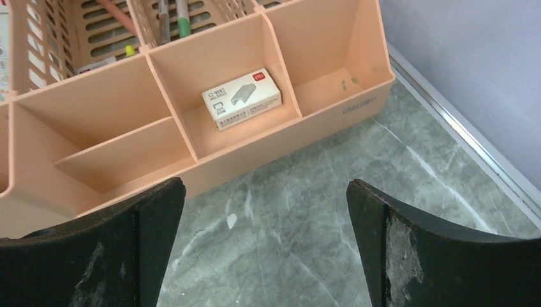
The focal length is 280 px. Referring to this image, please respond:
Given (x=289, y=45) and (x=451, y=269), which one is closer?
(x=451, y=269)

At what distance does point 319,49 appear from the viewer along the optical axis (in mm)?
233

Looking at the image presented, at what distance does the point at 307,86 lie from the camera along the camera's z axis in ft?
0.85

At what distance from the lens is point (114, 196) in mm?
207

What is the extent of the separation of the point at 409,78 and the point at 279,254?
20.8 centimetres

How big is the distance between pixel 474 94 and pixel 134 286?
29.9 centimetres

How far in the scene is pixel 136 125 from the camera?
0.682ft

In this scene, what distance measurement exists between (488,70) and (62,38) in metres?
0.40

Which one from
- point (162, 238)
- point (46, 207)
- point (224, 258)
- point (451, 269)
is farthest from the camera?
point (224, 258)

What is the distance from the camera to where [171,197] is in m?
0.14

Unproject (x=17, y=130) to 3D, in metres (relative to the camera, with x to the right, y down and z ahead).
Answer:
(-0.141, -0.012, 0.149)

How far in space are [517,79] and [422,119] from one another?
73 mm

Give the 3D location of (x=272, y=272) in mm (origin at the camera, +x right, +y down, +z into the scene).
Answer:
(-2, 82, 189)

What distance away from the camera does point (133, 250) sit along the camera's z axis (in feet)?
0.32

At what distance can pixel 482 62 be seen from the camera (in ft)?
0.78

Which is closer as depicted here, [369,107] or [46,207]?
[46,207]

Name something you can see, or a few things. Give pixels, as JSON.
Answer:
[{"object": "peach mesh organiser", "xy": [287, 137]}]

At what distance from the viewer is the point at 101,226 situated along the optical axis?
85 millimetres
